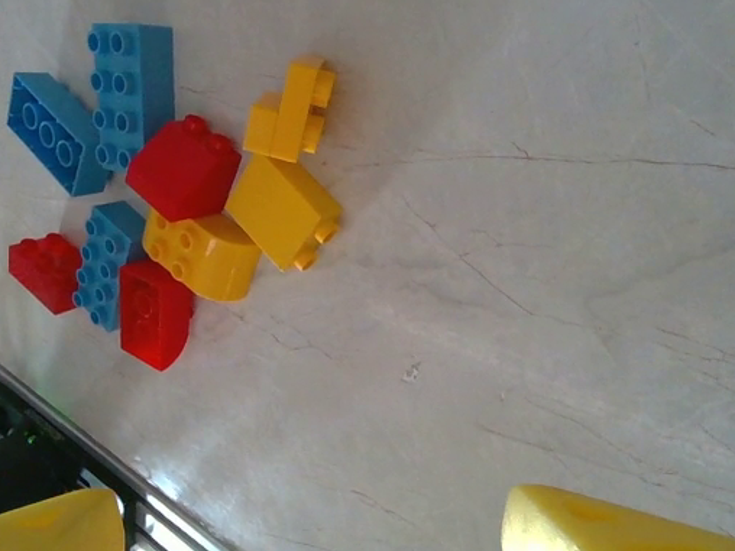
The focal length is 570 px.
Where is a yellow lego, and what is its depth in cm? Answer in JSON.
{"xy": [277, 203], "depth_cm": 22.0}
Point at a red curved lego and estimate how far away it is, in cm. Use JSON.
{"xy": [184, 171], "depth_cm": 23.3}
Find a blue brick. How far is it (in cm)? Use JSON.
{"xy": [49, 119], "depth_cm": 28.8}
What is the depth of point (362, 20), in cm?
19.4
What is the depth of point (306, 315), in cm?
24.8
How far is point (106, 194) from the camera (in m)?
0.308
